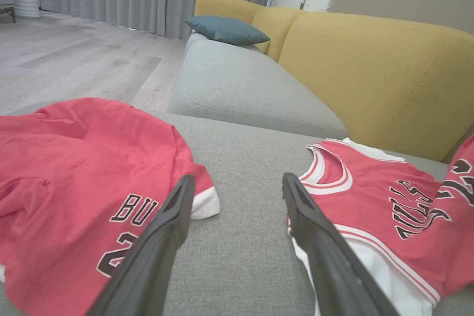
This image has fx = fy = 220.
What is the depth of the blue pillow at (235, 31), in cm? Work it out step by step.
Physical span ≈ 65.1 cm
Endpoints: (184, 20), (269, 39)
Apparent span = √((269 - 184)² + (39 - 20)²) = 87 px
Distance from the camera = focal length × physical span / apparent span = 220 × 65.1 / 87 = 164.6 cm
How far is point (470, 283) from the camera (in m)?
0.226
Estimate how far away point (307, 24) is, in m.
1.206
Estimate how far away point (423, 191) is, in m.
0.349
